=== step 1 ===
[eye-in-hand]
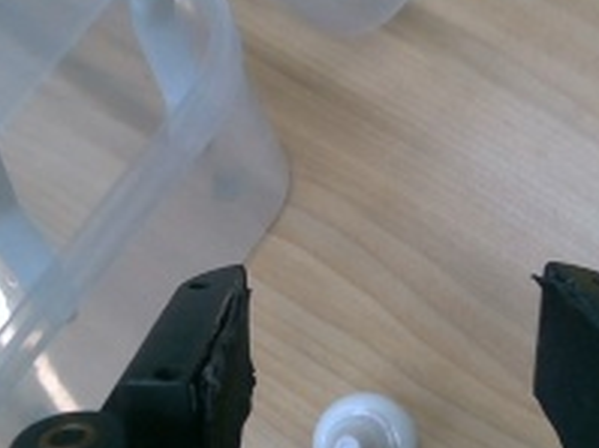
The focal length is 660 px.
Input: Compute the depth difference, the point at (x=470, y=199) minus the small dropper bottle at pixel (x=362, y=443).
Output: 0.089 metres.
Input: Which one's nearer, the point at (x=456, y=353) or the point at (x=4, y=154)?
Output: The point at (x=456, y=353).
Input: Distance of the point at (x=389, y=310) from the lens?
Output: 0.245 metres.
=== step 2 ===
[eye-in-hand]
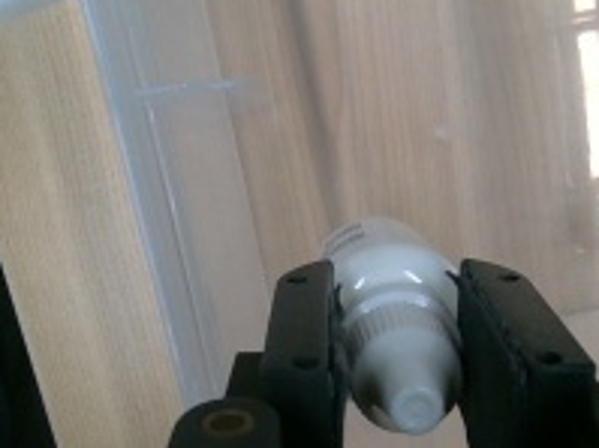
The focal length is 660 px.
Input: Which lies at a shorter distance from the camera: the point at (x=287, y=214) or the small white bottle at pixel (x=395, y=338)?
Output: The small white bottle at pixel (x=395, y=338).
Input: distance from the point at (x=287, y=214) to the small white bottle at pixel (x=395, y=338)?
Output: 0.136 metres.
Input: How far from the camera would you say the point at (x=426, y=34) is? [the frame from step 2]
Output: 0.214 metres.
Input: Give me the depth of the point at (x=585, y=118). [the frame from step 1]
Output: 0.251 metres.
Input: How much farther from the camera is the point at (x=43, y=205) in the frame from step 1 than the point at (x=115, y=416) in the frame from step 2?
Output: 0.047 metres.
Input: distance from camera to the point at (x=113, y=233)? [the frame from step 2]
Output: 0.228 metres.
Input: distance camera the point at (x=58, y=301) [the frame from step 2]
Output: 0.232 metres.
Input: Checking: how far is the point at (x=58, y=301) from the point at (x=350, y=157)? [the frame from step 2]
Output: 0.113 metres.
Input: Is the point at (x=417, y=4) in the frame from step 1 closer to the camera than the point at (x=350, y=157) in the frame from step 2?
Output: No.
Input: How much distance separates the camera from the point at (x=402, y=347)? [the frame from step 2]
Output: 0.090 metres.
